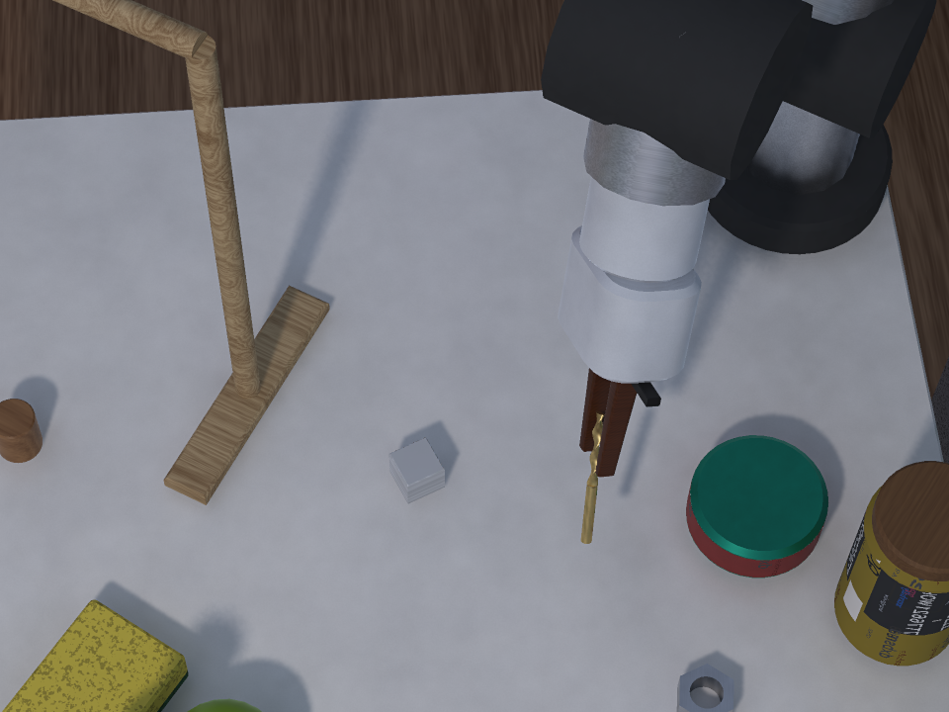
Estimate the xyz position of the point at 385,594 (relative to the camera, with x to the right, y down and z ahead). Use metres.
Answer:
(-0.055, 0.146, 1.405)

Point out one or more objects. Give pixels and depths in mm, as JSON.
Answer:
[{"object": "block", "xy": [416, 470], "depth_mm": 1419}]

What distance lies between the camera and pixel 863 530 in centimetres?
130.7

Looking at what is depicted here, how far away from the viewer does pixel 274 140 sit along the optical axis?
5.149ft

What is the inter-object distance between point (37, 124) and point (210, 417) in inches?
10.56

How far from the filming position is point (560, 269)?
4.996 feet

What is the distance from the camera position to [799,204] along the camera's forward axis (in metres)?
1.51

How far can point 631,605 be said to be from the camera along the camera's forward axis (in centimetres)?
140.5

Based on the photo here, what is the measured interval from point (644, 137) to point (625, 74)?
0.04 m

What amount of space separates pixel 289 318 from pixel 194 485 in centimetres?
13.2

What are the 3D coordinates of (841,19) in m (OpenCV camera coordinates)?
(0.219, -0.201, 1.371)

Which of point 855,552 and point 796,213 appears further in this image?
point 796,213

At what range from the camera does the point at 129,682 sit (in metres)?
1.34

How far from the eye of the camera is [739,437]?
1.43 meters

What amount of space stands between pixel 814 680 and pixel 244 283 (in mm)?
416

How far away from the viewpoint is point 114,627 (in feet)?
4.47

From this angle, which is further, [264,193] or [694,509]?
[264,193]

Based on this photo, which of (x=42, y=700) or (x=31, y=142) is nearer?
(x=42, y=700)
